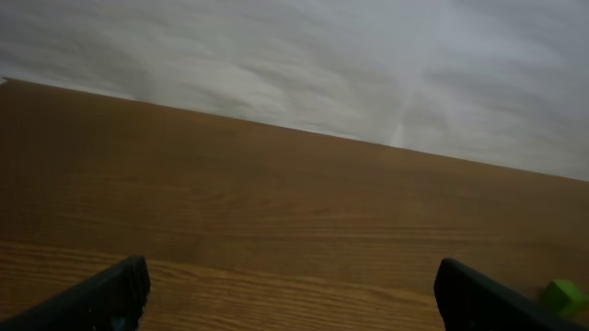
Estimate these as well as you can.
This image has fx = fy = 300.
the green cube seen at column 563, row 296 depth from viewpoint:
33 cm
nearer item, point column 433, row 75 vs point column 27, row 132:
point column 27, row 132
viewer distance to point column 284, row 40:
56 cm
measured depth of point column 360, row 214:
43 cm
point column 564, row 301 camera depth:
33 cm
